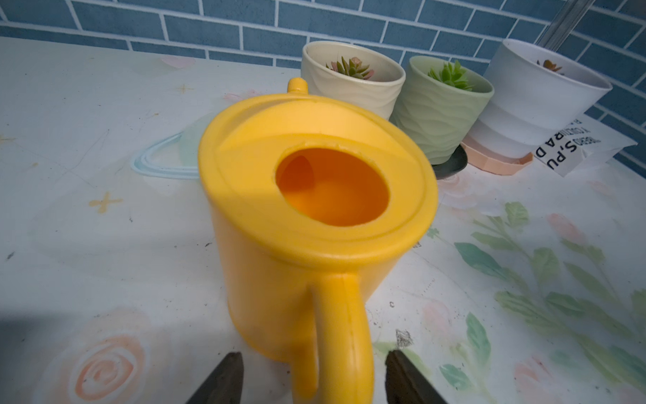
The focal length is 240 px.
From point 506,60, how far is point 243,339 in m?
0.395

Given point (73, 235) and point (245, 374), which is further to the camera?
point (73, 235)

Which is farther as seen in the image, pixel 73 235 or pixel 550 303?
pixel 550 303

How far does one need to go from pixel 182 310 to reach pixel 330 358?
0.135m

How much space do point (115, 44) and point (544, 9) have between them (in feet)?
2.886

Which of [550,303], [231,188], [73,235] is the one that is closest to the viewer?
[231,188]

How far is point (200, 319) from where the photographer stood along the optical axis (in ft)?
0.493

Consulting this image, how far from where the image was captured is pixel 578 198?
0.361 metres

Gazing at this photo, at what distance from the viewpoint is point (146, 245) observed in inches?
6.98

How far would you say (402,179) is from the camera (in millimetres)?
98

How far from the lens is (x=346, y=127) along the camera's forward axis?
116mm

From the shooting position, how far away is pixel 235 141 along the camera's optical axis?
0.093 meters

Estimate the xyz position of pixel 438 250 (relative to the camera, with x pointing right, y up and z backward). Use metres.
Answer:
(0.114, -0.046, -0.238)

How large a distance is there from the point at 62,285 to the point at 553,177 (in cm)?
58.9

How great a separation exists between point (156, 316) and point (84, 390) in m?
0.044

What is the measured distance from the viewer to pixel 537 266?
25.2cm

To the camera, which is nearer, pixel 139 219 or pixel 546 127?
pixel 139 219

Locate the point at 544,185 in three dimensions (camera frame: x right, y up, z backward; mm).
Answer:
(326, 22, -368)

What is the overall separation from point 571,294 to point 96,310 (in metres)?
0.400

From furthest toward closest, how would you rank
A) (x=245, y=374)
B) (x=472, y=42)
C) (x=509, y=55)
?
(x=472, y=42) > (x=509, y=55) > (x=245, y=374)

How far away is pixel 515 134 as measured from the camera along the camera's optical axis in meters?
0.319

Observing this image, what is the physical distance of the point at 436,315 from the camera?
0.190 meters

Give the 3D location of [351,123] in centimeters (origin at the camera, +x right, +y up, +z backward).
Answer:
(1.3, 3.4, -11.6)
